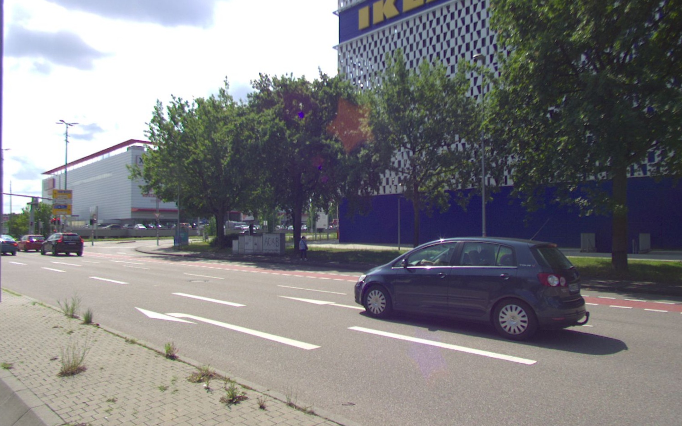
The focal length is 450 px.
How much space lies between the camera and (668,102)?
13669 millimetres

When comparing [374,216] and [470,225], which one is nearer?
[470,225]

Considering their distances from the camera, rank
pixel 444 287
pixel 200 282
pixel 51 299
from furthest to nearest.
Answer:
1. pixel 200 282
2. pixel 51 299
3. pixel 444 287

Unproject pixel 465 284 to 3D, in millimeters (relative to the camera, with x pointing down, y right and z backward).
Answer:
(1122, 2002, -7293)

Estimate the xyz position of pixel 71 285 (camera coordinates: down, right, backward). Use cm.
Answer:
(201, -772, -1280)

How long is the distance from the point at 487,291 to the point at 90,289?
10.2 meters

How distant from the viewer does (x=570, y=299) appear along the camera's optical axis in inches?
248

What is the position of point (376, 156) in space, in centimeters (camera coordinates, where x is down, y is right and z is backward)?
(-339, 218, -2793)

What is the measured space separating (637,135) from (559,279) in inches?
493

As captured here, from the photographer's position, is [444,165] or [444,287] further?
[444,165]

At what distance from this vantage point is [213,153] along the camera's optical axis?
3353 cm

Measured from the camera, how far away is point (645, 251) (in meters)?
27.7

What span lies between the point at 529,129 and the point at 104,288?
16958 millimetres

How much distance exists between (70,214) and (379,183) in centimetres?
3985

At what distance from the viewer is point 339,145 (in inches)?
1013

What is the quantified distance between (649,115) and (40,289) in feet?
63.3

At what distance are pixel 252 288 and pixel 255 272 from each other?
259 inches

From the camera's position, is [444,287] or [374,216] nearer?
[444,287]

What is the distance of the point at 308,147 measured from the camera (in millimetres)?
26747

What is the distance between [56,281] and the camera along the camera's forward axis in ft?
45.6

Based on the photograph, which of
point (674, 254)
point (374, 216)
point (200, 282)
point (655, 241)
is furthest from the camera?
point (374, 216)

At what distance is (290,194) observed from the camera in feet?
105

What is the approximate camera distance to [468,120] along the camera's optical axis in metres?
22.8
